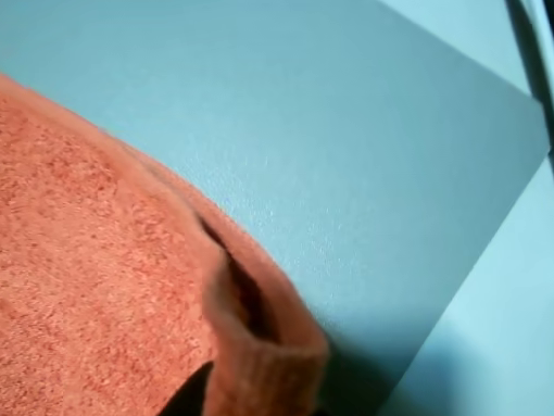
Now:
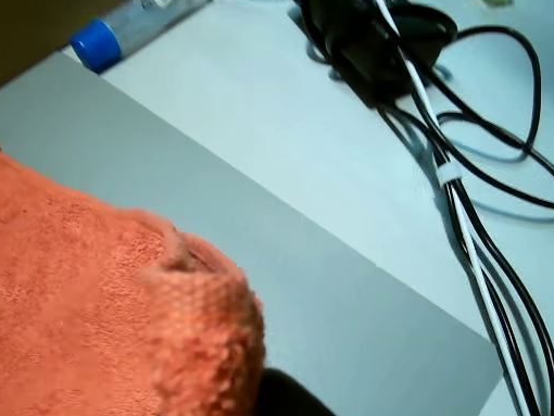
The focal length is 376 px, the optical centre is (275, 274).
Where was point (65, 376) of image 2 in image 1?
out of view
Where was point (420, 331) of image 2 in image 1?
[419, 97]
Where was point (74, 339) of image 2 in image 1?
out of view
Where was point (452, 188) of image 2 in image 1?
out of view
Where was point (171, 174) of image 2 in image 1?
out of view
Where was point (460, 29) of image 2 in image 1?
out of view
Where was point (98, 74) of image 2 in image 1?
out of view
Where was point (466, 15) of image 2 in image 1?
out of view
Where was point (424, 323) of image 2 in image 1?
[425, 81]
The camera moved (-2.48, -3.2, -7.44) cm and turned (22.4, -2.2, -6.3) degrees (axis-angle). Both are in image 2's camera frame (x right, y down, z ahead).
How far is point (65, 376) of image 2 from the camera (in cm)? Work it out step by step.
In image 1: out of view, so can't triangulate
Depth ≈ 18.9 cm
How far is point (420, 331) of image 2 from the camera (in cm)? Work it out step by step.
In image 1: (419, 97)
Lens distortion: small
Without the rotation = (419, 97) rotated by (-22.4, 2.2, 6.3) degrees = (432, 270)
Shift in y = 270 - 331 = -61 px
Pixels from centre = 270 - 274 = -4 px
Depth = (focal length × move down - pixels from centre × move ahead) / shift = (376 × (-3.2) - (-4) × (-7.44)) / (-61) = (-1203.2 - 29.76) / (-61) = -1232.96 / (-61) = 20.2 cm
